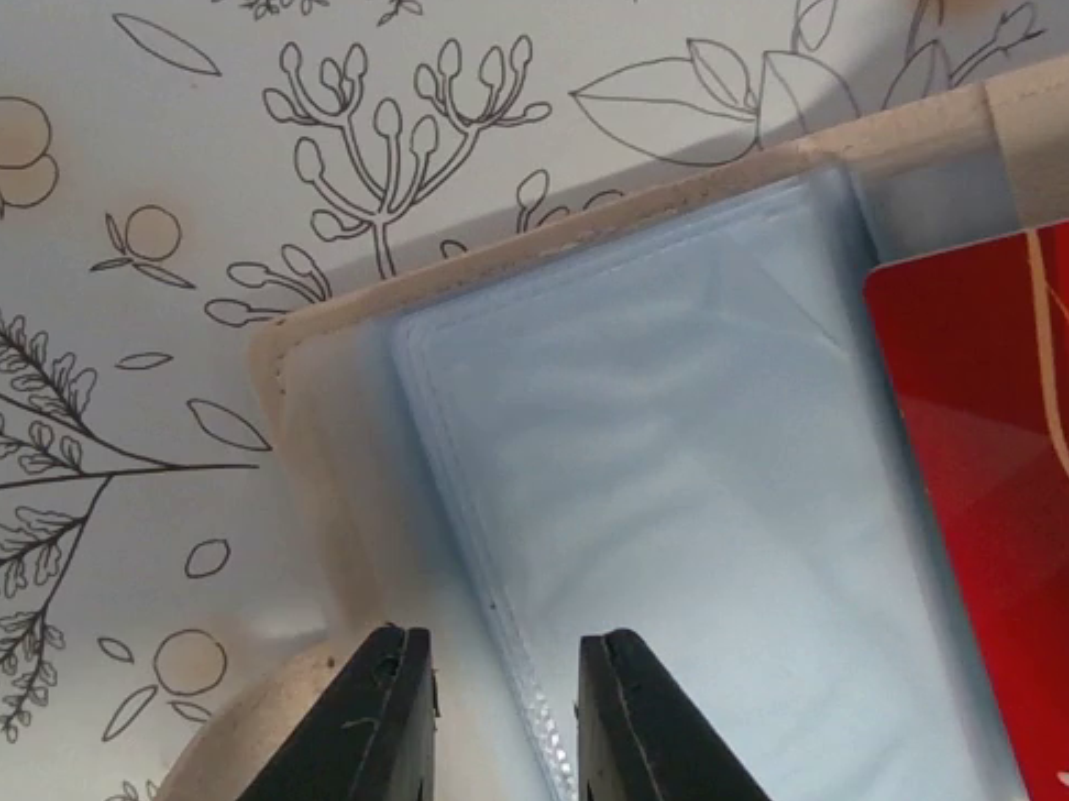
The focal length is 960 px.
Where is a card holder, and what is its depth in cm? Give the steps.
Location: (647, 394)
Endpoints: (486, 621), (923, 508)
Size in pixels = sqrt((923 - 486)**2 + (621 - 508)**2) = 451 px
Actual size ~ 6.2 cm
Depth = focal length * actual size / size in pixels = 960 * 6.2 / 451 = 13.2 cm
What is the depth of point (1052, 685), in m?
0.124
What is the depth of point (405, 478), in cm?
12.0
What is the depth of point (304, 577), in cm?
12.4
